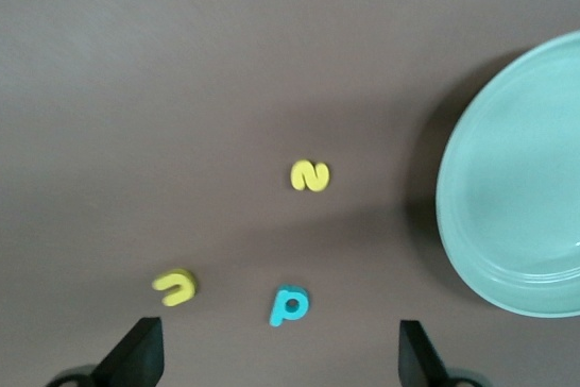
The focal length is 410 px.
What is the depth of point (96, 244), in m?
0.286
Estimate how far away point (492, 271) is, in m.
0.301
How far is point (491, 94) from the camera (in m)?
0.260
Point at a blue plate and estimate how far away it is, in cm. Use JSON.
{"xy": [544, 184], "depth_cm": 29.2}
